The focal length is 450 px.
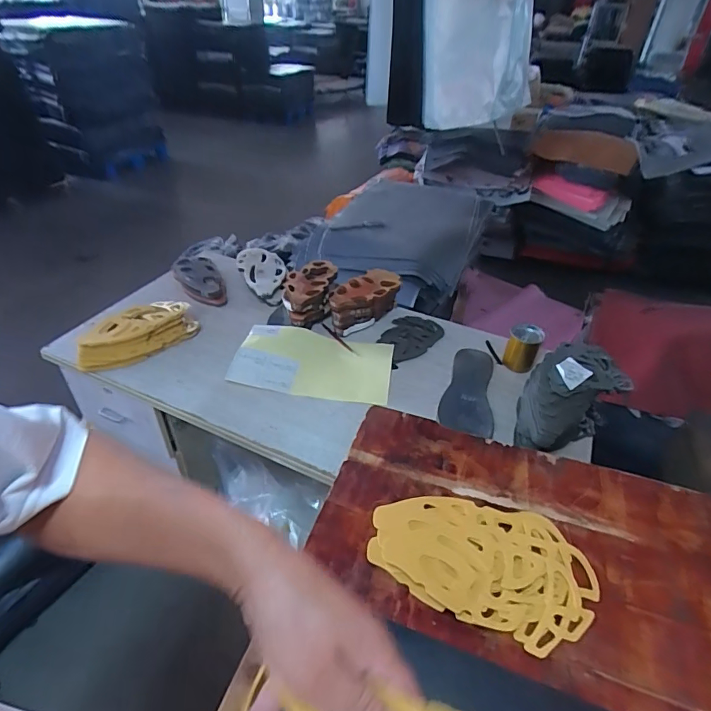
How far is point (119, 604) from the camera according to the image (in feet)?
4.31

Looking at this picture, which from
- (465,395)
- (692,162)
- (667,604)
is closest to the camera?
(667,604)

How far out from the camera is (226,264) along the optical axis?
4.479 ft

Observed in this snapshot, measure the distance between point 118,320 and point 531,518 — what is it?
93.6 cm

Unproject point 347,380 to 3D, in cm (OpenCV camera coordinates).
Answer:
(-1.8, 5.8, 105.0)

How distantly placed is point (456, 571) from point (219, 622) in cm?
99.2

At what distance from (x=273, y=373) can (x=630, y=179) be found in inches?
85.37

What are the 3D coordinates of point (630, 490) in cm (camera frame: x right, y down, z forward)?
(39.1, 19.3, 64.2)

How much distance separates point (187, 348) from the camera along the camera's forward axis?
3.574 feet

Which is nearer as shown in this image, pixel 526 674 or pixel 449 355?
pixel 526 674

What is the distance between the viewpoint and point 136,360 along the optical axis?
1.03 metres

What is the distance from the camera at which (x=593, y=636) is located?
49.1 centimetres

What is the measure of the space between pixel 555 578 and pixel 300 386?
0.67 meters

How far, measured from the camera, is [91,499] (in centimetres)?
32.5

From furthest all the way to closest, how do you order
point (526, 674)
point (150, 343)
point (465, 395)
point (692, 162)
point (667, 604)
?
1. point (692, 162)
2. point (150, 343)
3. point (465, 395)
4. point (667, 604)
5. point (526, 674)

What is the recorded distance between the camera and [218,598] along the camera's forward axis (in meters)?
1.28

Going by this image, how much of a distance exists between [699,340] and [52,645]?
2215mm

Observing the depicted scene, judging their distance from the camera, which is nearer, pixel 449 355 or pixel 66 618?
pixel 449 355

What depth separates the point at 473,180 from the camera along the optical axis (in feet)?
8.29

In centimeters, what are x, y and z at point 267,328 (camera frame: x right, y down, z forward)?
(-21.4, -6.7, 109.7)

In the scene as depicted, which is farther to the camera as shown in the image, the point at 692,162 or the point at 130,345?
the point at 692,162

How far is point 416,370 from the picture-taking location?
1033 millimetres

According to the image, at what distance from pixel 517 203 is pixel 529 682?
7.998 feet
